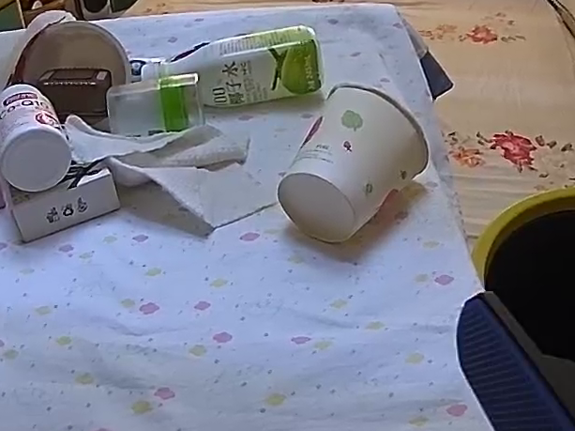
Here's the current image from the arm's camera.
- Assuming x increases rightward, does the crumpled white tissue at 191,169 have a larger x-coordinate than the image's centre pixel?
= no
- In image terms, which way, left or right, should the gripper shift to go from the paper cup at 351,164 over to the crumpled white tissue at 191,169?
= left
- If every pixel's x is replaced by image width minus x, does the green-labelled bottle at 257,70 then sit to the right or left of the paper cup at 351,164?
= right
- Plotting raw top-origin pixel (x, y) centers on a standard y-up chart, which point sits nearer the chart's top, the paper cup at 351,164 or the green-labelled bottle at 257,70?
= the paper cup
